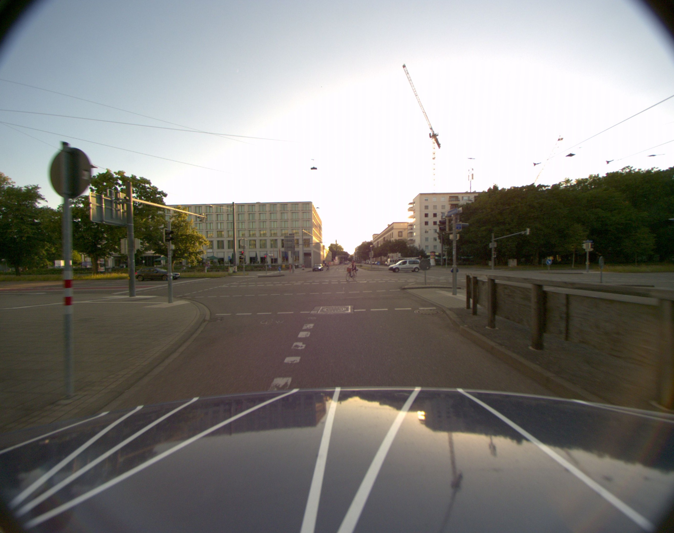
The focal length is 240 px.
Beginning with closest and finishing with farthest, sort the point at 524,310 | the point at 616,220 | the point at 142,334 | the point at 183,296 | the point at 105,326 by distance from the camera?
the point at 524,310 < the point at 142,334 < the point at 105,326 < the point at 183,296 < the point at 616,220

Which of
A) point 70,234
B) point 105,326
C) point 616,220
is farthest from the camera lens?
point 616,220

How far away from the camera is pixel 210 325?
22.2 feet

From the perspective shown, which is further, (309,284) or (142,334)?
(309,284)

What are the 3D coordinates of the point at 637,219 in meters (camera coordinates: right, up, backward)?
(50.70, 8.34, -40.14)

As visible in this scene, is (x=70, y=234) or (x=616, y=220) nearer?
(x=70, y=234)

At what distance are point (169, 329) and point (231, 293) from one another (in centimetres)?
876

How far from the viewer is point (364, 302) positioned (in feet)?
30.7

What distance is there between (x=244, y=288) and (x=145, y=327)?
36.1 feet

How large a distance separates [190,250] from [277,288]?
29400 millimetres

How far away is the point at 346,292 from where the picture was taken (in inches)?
495

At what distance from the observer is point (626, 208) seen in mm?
42796

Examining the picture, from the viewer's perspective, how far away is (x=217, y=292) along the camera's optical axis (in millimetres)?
15159

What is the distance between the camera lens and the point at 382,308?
8.12 m

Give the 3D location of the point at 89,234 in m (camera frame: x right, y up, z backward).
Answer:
(-38.19, 5.26, -36.35)

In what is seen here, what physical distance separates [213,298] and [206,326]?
21.4 feet

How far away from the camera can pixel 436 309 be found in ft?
25.1

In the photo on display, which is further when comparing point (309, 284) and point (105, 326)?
point (309, 284)

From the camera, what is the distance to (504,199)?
147 ft

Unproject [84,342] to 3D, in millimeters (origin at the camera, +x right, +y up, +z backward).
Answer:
(-5474, -1583, -5108)

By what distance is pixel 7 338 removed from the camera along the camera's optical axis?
17.6ft

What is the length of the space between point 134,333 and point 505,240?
168 ft

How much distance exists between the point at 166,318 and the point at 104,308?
163 inches
